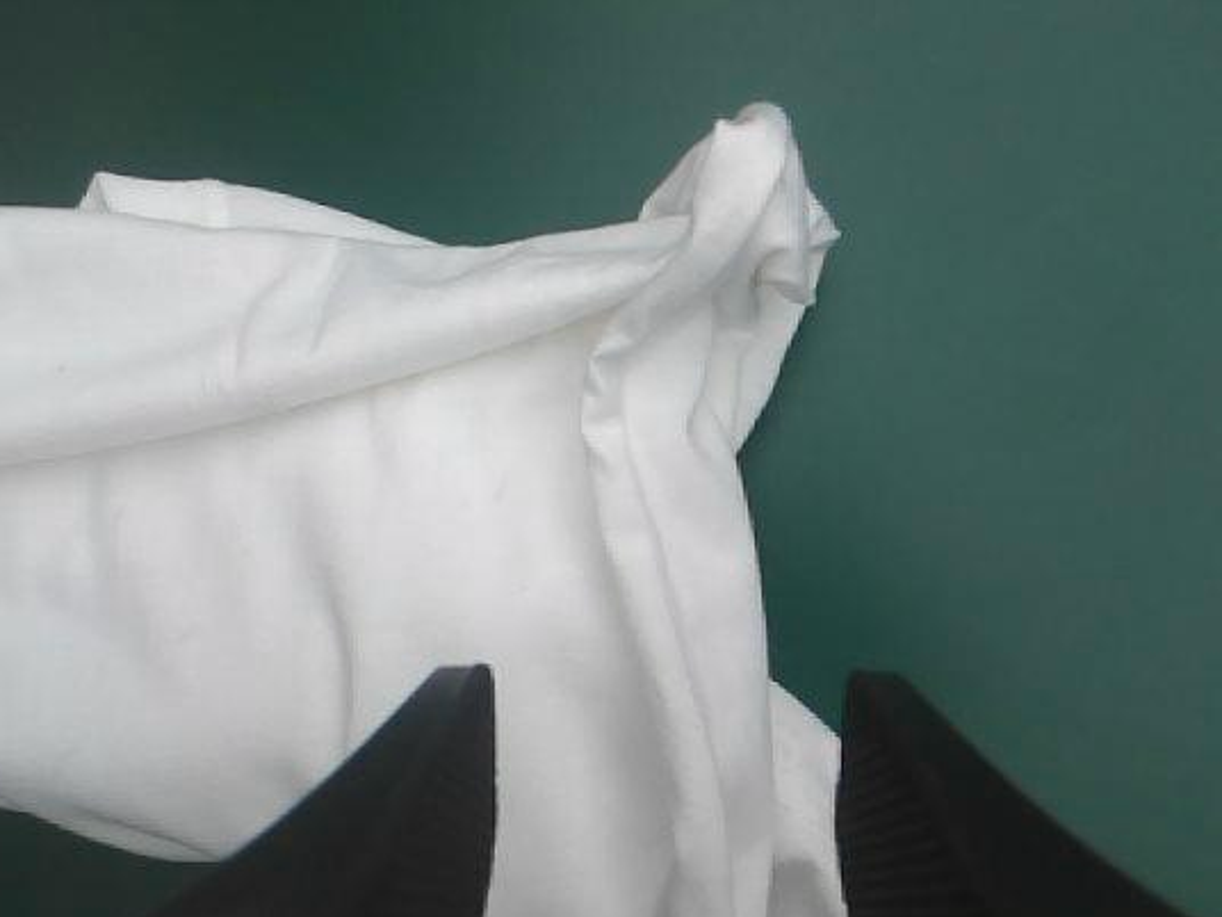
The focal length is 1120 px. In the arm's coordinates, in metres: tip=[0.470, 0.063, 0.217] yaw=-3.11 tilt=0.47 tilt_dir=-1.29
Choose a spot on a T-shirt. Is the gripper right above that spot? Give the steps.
T-shirt: pixel (272, 484)
Spot straight below the gripper: (720, 668)
Gap right in the picture ≈ -0.095 m
Gap up in the picture ≈ 0.035 m
Picture right, in the arm's axes = (cos(yaw), sin(yaw)) = (cos(-3.11), sin(-3.11)) = (-1.000, -0.032)
Picture up, in the arm's axes = (-sin(yaw), cos(yaw)) = (0.032, -1.000)
Move = gap right · picture right + gap up · picture up = -0.095 · (-1.000, -0.032) + 0.035 · (0.032, -1.000) = (0.096, -0.032) m
Target = tip + move = (0.470, 0.063) + (0.096, -0.032) = (0.566, 0.031) m
Distance to move = √(0.096² + (-0.032)²) = 0.101 m
Lined up (within 0.02 m)? 0.101 ≥ 0.02, so no
